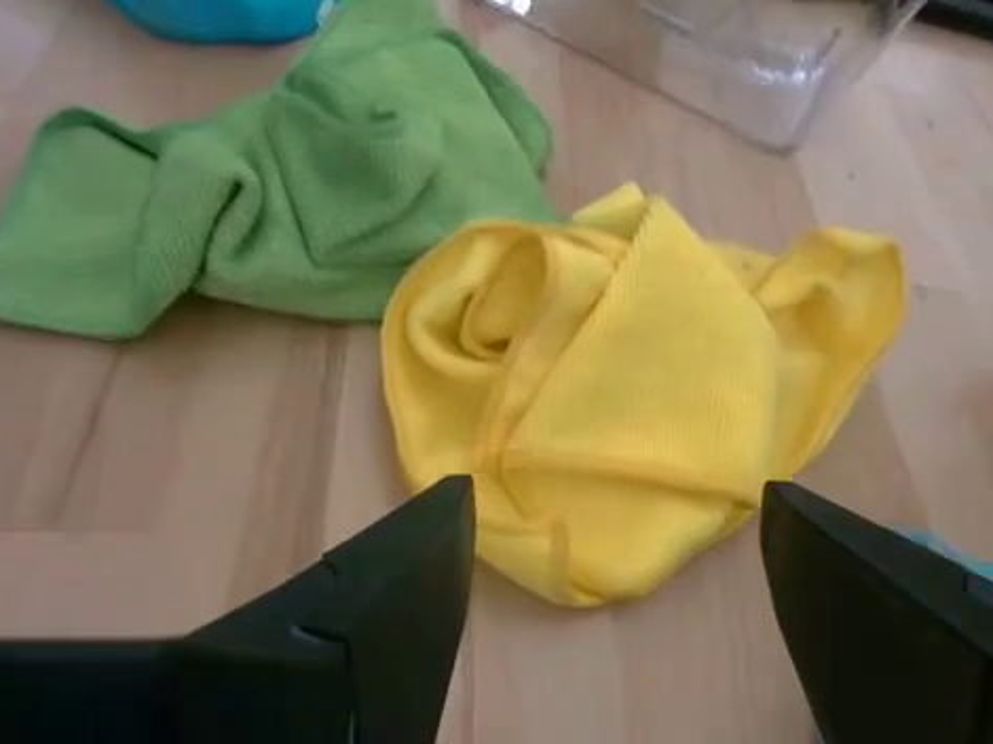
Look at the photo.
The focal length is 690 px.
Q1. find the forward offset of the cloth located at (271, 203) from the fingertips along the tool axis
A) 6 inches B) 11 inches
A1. A

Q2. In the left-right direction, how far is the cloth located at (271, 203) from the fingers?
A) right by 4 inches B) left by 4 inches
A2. B

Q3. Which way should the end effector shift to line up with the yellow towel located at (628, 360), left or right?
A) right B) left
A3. A

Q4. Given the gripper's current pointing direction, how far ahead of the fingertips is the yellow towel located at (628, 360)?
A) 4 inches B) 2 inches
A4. A

